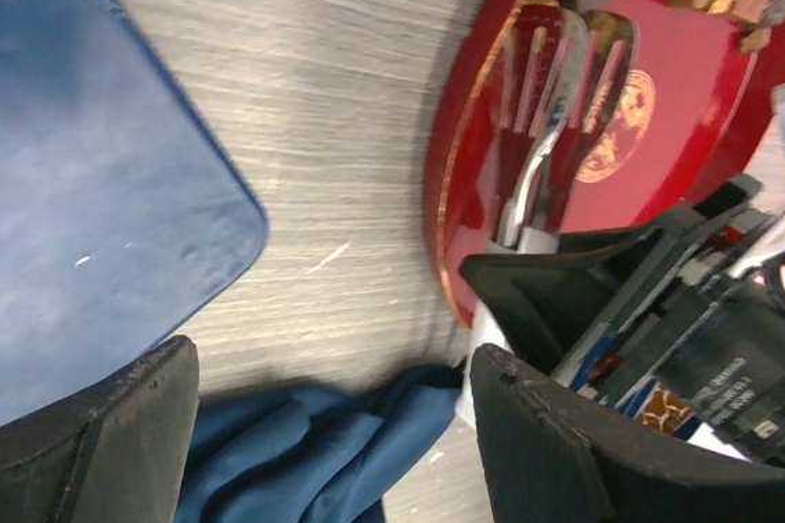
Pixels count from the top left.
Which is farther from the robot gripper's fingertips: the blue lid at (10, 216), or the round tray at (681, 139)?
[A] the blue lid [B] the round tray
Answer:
[B] the round tray
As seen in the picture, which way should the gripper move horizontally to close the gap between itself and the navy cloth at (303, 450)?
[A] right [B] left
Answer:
[B] left
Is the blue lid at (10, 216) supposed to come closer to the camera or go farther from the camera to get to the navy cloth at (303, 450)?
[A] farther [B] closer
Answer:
[A] farther
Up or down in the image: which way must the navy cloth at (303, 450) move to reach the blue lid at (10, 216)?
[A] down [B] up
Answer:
[B] up
